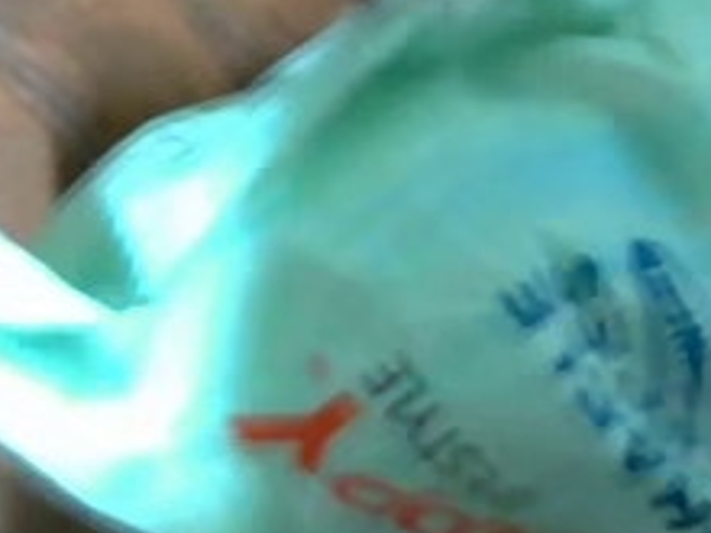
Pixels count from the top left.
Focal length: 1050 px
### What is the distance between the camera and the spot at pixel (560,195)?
8.8 cm.

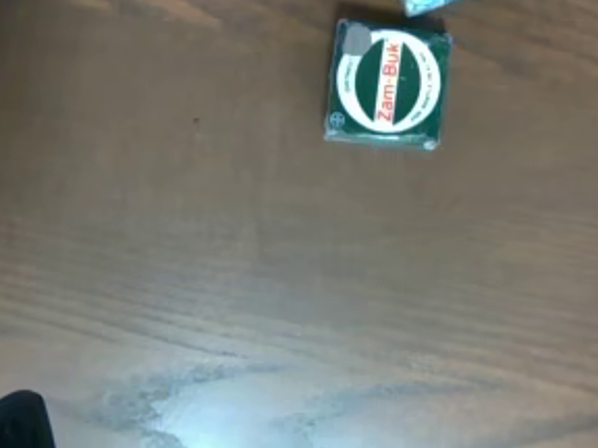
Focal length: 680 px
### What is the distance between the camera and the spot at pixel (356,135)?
35.7 cm.

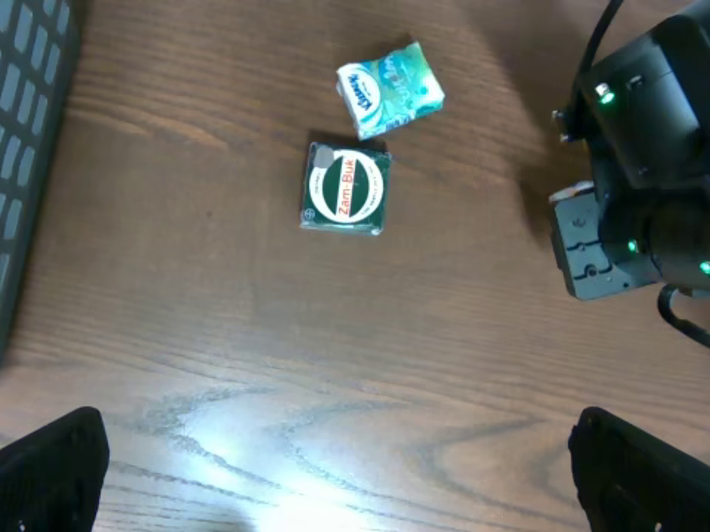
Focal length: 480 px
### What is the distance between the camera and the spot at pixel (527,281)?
40.0 cm.

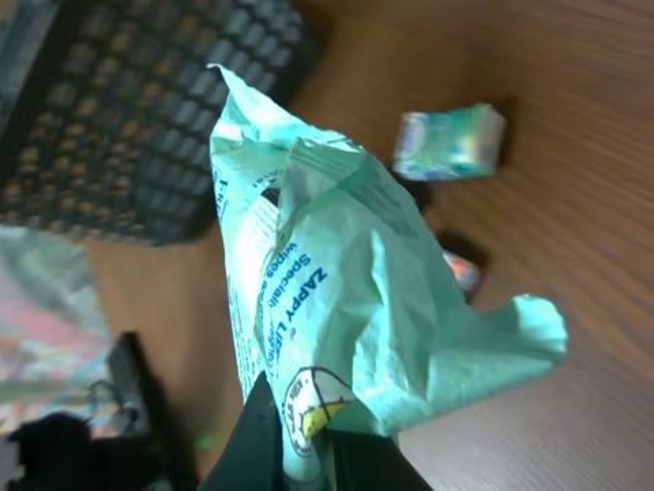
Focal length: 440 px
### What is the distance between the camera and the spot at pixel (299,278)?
7.7 cm.

